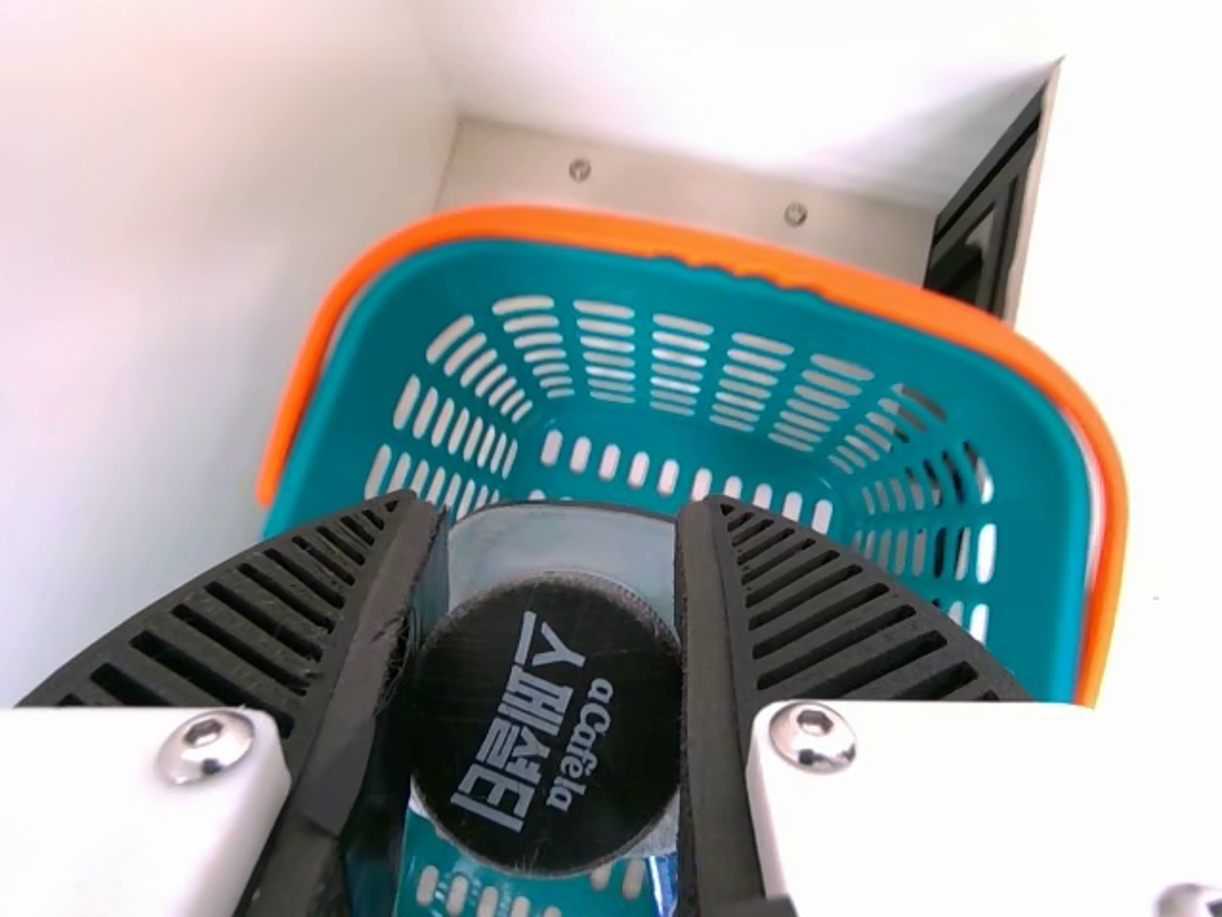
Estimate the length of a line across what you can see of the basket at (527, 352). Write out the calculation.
Real span: about 27.1 cm
Edge pixels: (307, 342), (1123, 520)
Apparent span = sqrt((1123 - 307)^2 + (520 - 342)^2) = 835 px
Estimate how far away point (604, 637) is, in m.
0.100
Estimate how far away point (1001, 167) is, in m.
0.362
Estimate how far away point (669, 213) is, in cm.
47.0
